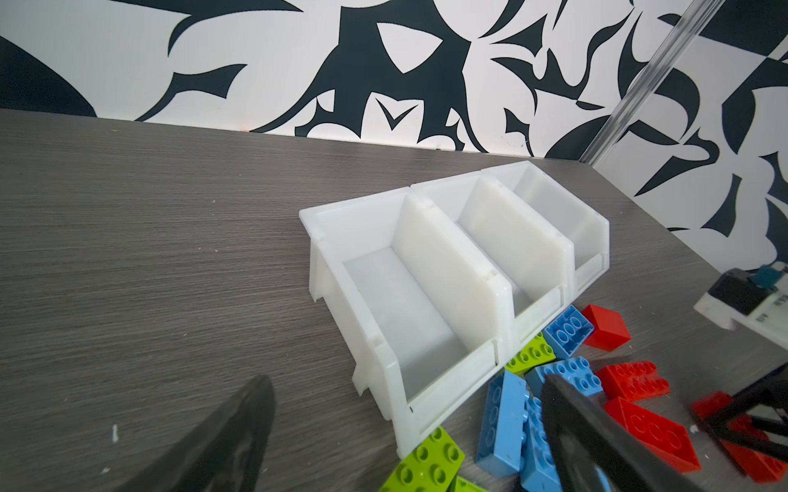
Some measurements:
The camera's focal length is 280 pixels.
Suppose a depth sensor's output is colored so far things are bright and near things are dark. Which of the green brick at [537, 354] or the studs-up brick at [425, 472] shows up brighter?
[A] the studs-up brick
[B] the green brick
[B] the green brick

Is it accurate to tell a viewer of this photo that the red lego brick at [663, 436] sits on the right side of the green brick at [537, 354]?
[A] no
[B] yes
[B] yes

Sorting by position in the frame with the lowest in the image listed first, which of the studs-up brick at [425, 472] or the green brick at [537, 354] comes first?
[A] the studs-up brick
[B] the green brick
[A] the studs-up brick

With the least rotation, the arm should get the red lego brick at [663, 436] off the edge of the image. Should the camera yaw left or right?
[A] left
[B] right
[A] left

